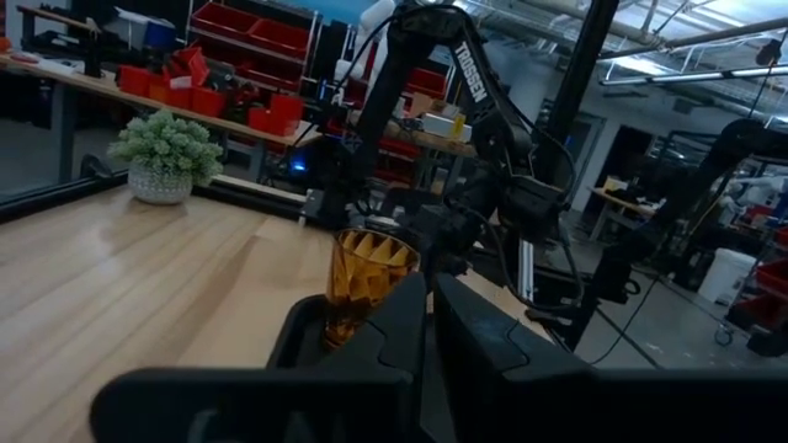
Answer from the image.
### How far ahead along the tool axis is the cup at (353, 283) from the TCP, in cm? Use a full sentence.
In the pointing direction, the distance still to close between the jaws and the cup at (353, 283) is 25.8 centimetres.

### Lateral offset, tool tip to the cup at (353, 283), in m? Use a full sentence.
Lining my fingers up with the cup at (353, 283) takes a sideways move of 0.054 metres to the left.

